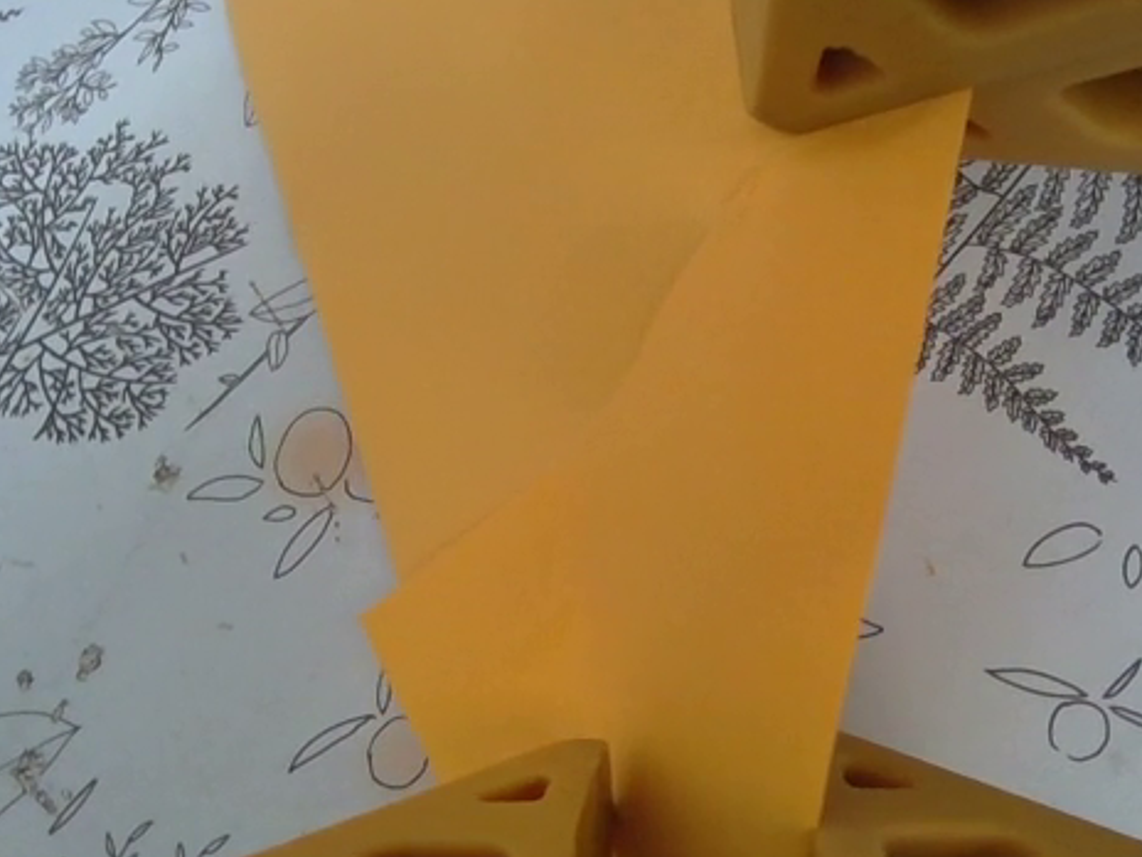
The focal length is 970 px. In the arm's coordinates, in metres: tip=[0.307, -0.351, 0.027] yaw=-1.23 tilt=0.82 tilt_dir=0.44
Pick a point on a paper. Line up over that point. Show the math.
Paper: pixel (668, 592)
Spot straight below the gripper: (695, 782)
Offset right in the picture ≈ 0.000 m
Offset up in the picture ≈ 0.015 m
Picture right, in the arm's axes = (cos(yaw), sin(yaw)) = (cos(-1.23), sin(-1.23)) = (0.334, -0.942)
Picture up, in the arm's axes = (-sin(yaw), cos(yaw)) = (0.942, 0.334)
Move = offset right × picture right + offset up × picture up = 0.000 × (0.334, -0.942) + 0.015 × (0.942, 0.334) = (0.014, 0.005) m
Goal = tip + move = (0.307, -0.351) + (0.014, 0.005) = (0.321, -0.346) m
Distance to move = √(0.014² + 0.005²) = 0.015 m
Lined up before moving (within 0.02 m)? 0.015 < 0.02, so yes
